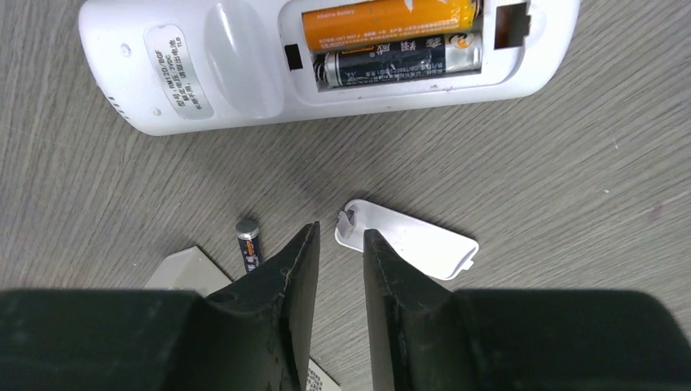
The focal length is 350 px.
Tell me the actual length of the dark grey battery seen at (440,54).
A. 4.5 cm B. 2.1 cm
A. 4.5 cm
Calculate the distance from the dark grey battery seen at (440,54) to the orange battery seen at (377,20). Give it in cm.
1.9 cm
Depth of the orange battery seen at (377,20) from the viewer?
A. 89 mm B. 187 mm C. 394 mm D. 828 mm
A. 89 mm
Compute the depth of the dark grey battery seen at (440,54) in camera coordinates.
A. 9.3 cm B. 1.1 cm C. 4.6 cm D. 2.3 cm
A. 9.3 cm
